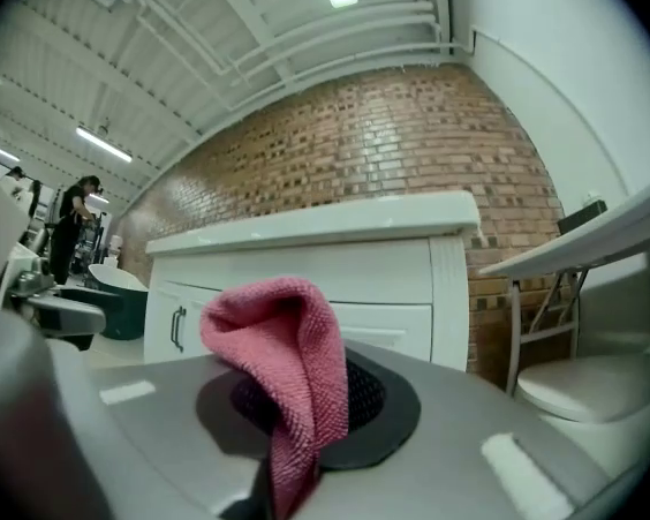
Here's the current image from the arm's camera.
How far away does the spot at (314, 112) sit from the point where this was shot (m)? 1.07m
What's the spatial distance between the spot at (409, 319) and the spot at (314, 112) (m)? 1.47m
Please estimate how far the spot at (282, 136) lies from the spot at (451, 302). Give it in m. 1.43m
Tell me the distance from the viewpoint to the spot at (181, 168). Give it in m. 1.87m
Which is the more faraway one, the spot at (282, 136) or the spot at (409, 319)? The spot at (282, 136)
Work out which of the spot at (451, 302) and the spot at (208, 161) is closer to the camera. The spot at (451, 302)
Estimate the distance from the camera to the spot at (187, 173). Give it in m. 1.71m
